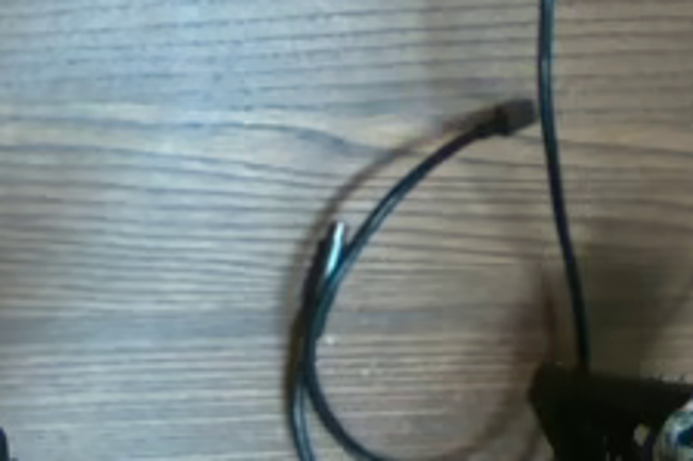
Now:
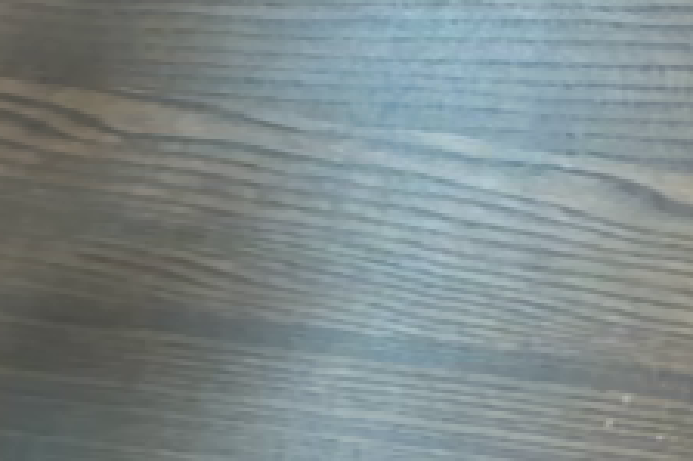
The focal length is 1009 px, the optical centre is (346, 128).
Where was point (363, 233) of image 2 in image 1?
[43, 215]
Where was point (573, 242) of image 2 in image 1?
[261, 196]
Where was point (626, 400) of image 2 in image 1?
[331, 341]
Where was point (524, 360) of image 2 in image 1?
[226, 318]
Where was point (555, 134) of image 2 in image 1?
[230, 91]
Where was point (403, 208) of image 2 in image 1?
[83, 184]
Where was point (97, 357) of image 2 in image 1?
out of view
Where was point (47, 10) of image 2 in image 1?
out of view
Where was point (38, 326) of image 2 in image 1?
out of view
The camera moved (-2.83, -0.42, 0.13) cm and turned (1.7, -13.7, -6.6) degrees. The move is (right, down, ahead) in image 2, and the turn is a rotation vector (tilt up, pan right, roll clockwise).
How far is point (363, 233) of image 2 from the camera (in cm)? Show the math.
Match in image 1: (43, 215)
Lens distortion: small
Without the rotation = (43, 215) rotated by (-1.7, 13.7, 6.6) degrees = (283, 221)
Parallax in x = 283 - 363 = -80 px
Pixels from centre = 283 - 346 = -63 px
Depth = (focal length * move right - pixels from centre * move ahead) / parallax = (1009 * (-2.83) - (-63) * 0.13) / (-80) = (-2855.47 - (-8.19)) / (-80) = -2847.28 / (-80) = 35.6 cm
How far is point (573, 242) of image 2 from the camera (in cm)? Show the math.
Match in image 1: (261, 196)
Lens distortion: small
Without the rotation = (261, 196) rotated by (-1.7, 13.7, 6.6) degrees = (494, 231)
Parallax in x = 494 - 573 = -79 px
Pixels from centre = 494 - 346 = 148 px
Depth = (focal length * move right - pixels from centre * move ahead) / parallax = (1009 * (-2.83) - 148 * 0.13) / (-79) = (-2855.47 - 19.24) / (-79) = -2874.71 / (-79) = 36.4 cm
